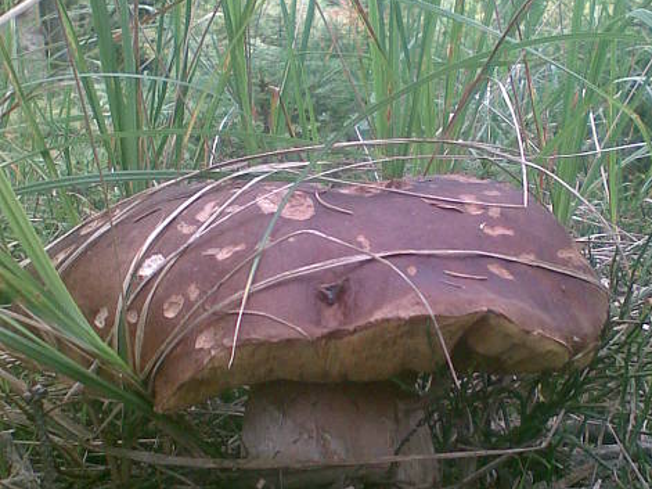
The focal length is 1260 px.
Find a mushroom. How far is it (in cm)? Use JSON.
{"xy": [332, 305], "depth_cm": 39.9}
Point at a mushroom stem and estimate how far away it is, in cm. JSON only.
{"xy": [339, 432], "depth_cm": 45.5}
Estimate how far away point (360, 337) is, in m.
0.394
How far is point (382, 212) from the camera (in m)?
0.431
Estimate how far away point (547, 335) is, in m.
0.404
